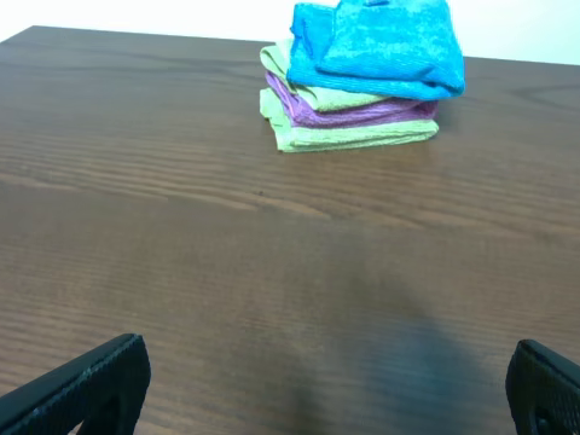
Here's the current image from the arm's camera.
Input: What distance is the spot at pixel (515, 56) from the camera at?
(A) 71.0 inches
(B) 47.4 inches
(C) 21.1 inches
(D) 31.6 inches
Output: C
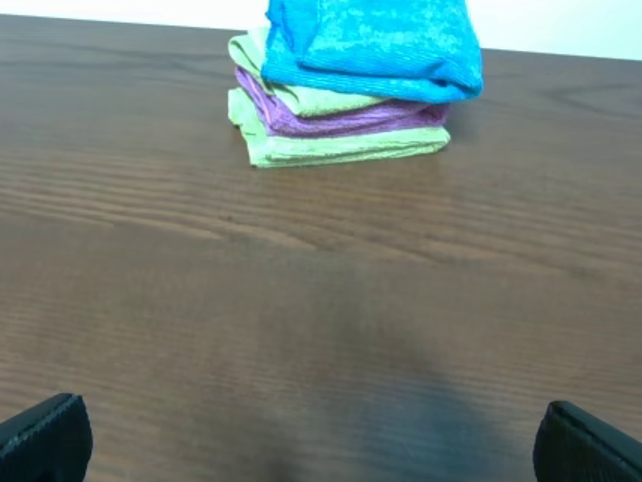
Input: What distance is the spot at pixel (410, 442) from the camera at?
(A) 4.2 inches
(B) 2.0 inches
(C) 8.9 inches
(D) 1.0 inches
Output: C
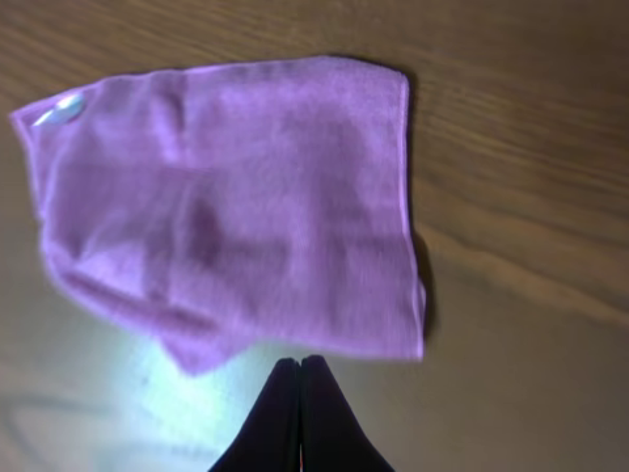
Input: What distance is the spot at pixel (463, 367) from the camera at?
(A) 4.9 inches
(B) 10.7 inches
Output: B
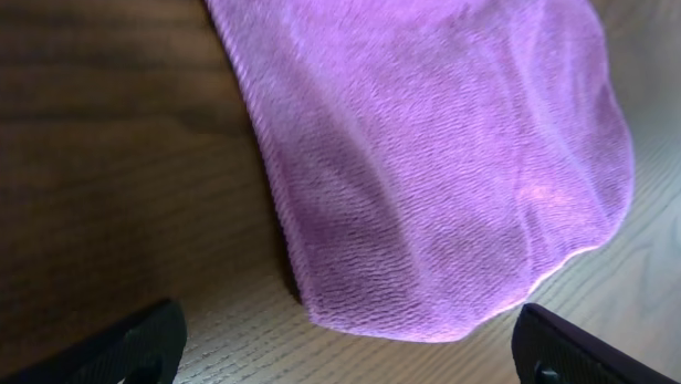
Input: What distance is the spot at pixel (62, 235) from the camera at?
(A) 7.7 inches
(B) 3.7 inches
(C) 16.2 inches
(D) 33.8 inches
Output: B
